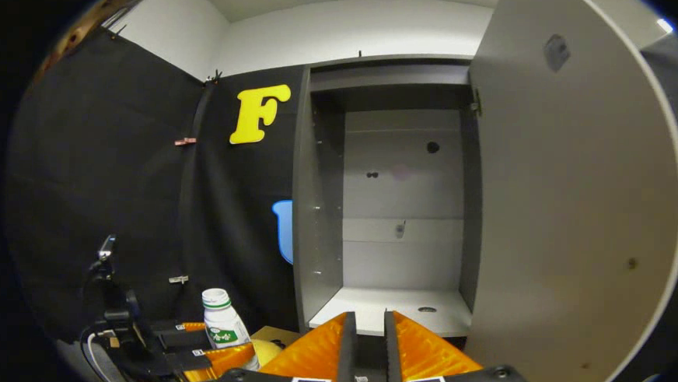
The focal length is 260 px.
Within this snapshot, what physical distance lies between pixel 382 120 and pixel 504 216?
51.2 centimetres

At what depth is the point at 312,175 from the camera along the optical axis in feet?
1.662

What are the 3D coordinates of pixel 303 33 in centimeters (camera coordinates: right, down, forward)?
(-22.1, -95.3, 108.9)

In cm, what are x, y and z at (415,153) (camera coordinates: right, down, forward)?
(21.0, -11.9, 66.3)

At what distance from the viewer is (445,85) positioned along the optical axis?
42.1cm

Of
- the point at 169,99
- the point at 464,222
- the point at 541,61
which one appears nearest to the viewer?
the point at 541,61

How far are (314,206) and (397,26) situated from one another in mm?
1180

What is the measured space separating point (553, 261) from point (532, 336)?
0.095 meters

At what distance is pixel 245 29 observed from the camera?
118.6cm

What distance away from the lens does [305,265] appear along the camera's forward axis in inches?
18.07

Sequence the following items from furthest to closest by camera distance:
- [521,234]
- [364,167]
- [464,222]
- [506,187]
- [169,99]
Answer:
[169,99], [364,167], [464,222], [506,187], [521,234]

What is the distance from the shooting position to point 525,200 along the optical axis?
0.218 meters

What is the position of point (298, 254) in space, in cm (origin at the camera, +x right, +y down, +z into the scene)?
(-7.5, 12.9, 43.8)

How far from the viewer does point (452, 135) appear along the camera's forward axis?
63.8 cm

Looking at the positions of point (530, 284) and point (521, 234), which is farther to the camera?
point (521, 234)

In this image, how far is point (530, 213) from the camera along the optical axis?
0.206m

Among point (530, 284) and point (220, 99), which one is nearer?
point (530, 284)

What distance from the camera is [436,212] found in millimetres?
627

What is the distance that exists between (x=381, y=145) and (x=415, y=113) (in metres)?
0.151

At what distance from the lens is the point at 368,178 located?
0.691 m

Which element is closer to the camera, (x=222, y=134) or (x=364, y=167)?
(x=364, y=167)

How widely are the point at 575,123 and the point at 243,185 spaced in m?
1.011

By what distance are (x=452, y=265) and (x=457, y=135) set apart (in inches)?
16.30
